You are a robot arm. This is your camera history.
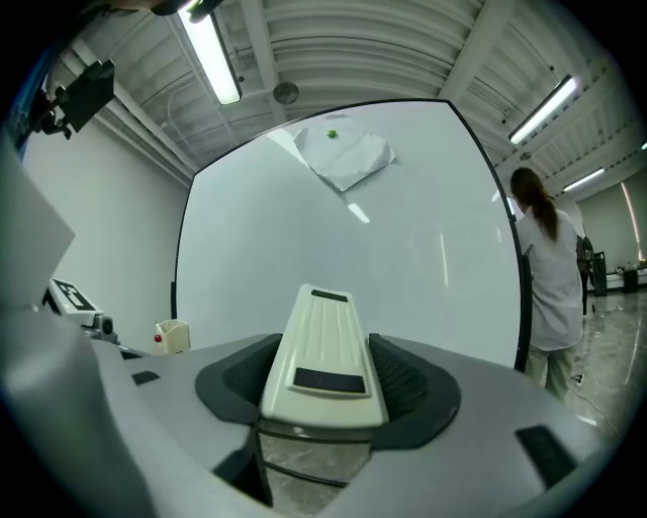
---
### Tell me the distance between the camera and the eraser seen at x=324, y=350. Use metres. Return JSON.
{"answer_m": 0.071}

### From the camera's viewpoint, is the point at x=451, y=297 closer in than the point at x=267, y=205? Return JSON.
{"answer": true}

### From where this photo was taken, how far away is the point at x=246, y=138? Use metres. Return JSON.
{"answer_m": 1.500}

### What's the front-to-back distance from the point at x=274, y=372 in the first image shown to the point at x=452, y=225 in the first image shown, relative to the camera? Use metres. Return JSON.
{"answer_m": 0.221}

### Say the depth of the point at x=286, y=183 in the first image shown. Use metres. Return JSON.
{"answer_m": 0.413}

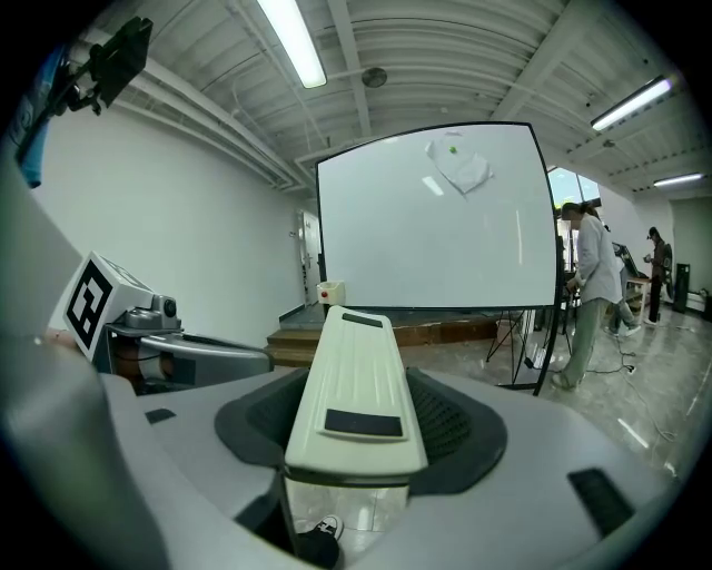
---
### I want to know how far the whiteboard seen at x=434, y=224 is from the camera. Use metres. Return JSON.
{"answer_m": 0.701}

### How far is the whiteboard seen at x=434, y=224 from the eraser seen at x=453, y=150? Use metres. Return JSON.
{"answer_m": 0.377}

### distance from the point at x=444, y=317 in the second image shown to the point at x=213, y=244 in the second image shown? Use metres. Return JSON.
{"answer_m": 2.932}

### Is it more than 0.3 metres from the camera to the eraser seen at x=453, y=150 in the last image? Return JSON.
{"answer": true}

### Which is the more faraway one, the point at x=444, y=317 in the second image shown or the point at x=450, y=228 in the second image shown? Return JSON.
{"answer": "point at x=444, y=317 in the second image shown"}

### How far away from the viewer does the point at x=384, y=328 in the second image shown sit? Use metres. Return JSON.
{"answer_m": 0.124}

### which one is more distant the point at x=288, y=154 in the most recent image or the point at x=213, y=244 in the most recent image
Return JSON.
{"answer": "point at x=288, y=154 in the most recent image"}

